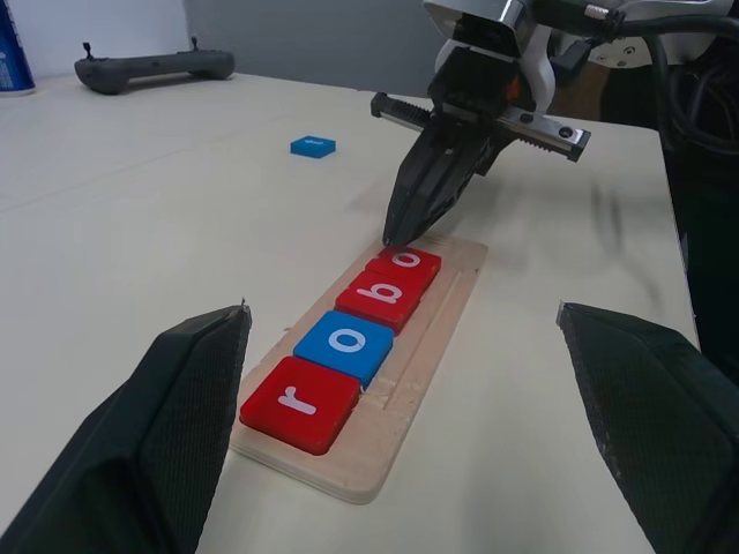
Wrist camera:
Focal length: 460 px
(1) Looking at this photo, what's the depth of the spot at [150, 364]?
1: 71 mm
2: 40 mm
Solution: 1: 71 mm
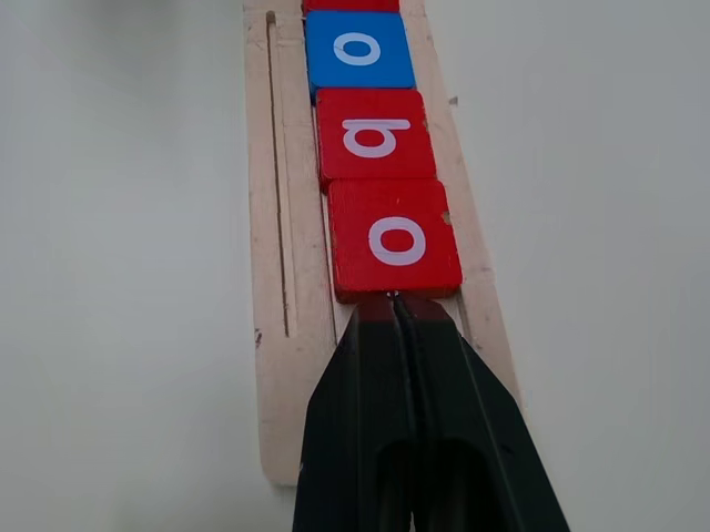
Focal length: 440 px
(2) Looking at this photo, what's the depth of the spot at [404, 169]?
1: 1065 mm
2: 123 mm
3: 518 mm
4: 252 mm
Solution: 2: 123 mm
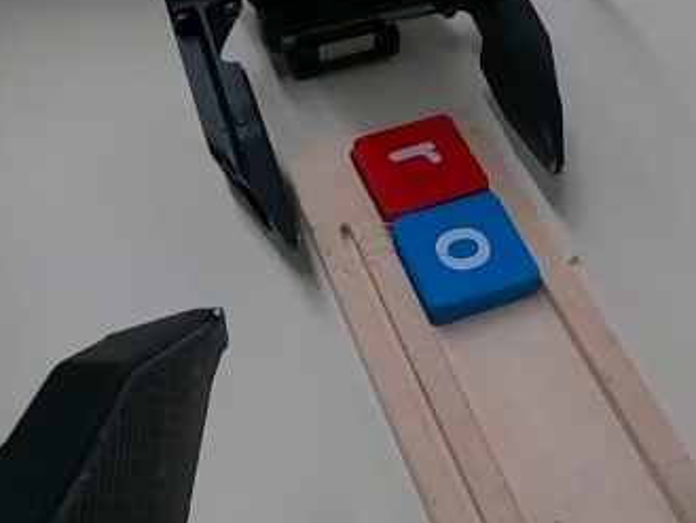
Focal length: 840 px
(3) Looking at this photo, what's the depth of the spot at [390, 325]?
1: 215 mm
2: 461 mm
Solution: 1: 215 mm
